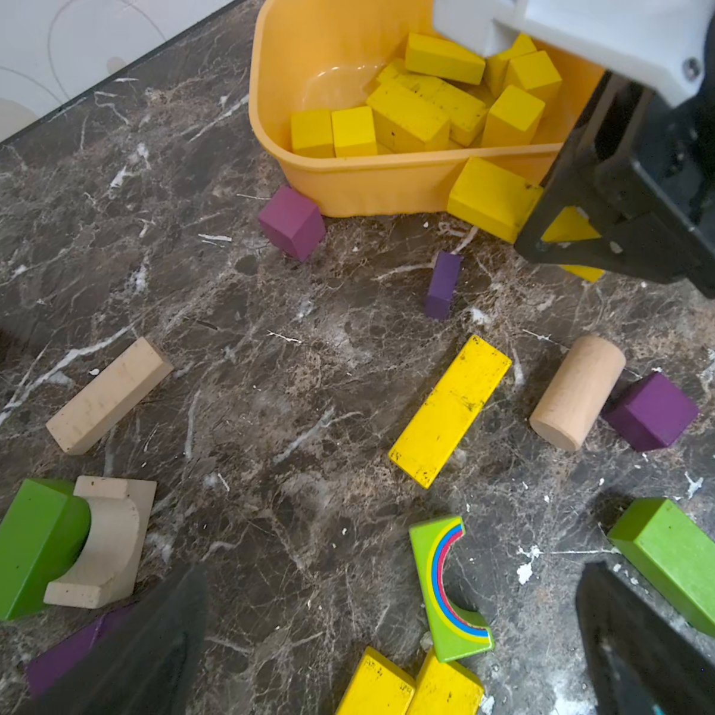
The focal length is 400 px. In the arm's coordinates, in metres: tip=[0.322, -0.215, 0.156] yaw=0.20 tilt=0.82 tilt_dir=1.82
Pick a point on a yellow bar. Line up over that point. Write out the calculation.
Yellow bar: pixel (426, 443)
Going straight down, the gripper lands at: (404, 540)
Offset right in the picture: about 0.013 m
Offset up in the picture: about 0.050 m
Picture right, in the arm's axes = (cos(yaw), sin(yaw)) = (cos(0.20), sin(0.20)) = (0.980, 0.199)
Picture up, in the arm's axes = (-sin(yaw), cos(yaw)) = (-0.199, 0.980)
Move = offset right * picture right + offset up * picture up = 0.013 * (0.980, 0.199) + 0.050 * (-0.199, 0.980) = (0.003, 0.052) m
Target = tip + move = (0.322, -0.215) + (0.003, 0.052) = (0.325, -0.163) m
Distance to move = sqrt(0.003^2 + 0.052^2) = 0.052 m
Lined up already (within 0.02 m)? 0.052 >= 0.02, so no
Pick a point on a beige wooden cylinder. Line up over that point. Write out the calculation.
Beige wooden cylinder: pixel (566, 413)
Going straight down, the gripper lands at: (404, 540)
Offset right in the picture: about 0.090 m
Offset up in the picture: about 0.063 m
Picture right, in the arm's axes = (cos(yaw), sin(yaw)) = (cos(0.20), sin(0.20)) = (0.980, 0.199)
Picture up, in the arm's axes = (-sin(yaw), cos(yaw)) = (-0.199, 0.980)
Move = offset right * picture right + offset up * picture up = 0.090 * (0.980, 0.199) + 0.063 * (-0.199, 0.980) = (0.076, 0.080) m
Target = tip + move = (0.322, -0.215) + (0.076, 0.080) = (0.398, -0.135) m
Distance to move = sqrt(0.076^2 + 0.080^2) = 0.110 m
Lined up already (within 0.02 m)? 0.110 >= 0.02, so no
